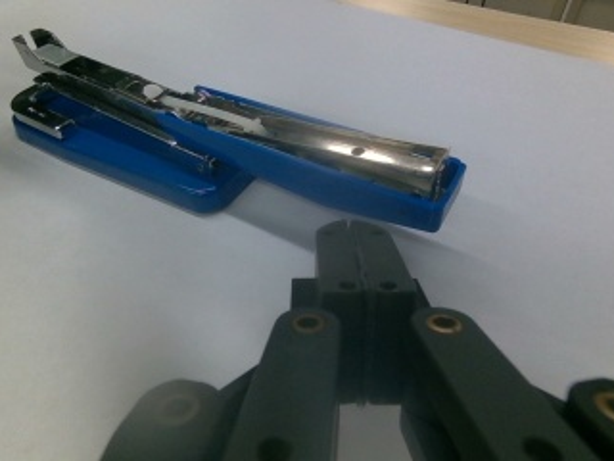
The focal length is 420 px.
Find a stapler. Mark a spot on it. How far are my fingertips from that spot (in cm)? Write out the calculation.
Where the fingertips would meet: at (345, 254), depth: about 11.2 cm
Stapler: at (185, 145), depth: about 16.5 cm
Ahead = object depth - fingertip depth = 16.5 - 11.2 = 5.3 cm
Right of the fingertips: about -5.9 cm
Down from the fingertips: about -4.0 cm
Total distance = sqrt(ahead^2 + right^2 + down^2) = sqrt(5.3^2 + (-5.9)^2 + (-4.0)^2) = 8.9 cm
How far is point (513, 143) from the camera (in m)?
0.192
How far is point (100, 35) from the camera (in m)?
0.288
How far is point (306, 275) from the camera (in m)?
0.147
